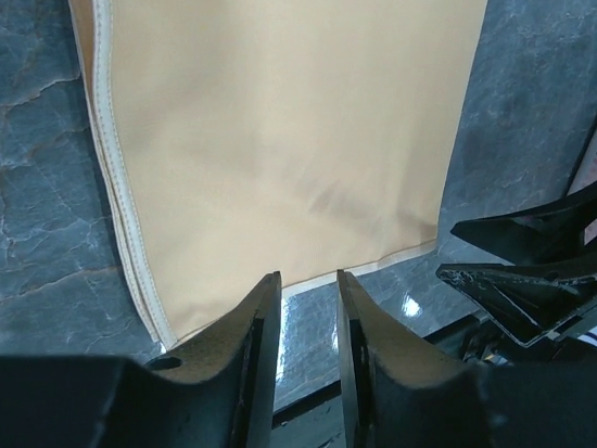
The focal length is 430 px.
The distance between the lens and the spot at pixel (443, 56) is 29.2cm.
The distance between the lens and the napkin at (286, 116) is 24.0cm.
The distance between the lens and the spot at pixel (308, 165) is 26.6cm.
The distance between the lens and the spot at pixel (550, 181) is 48.7cm.
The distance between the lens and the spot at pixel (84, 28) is 16.9cm.
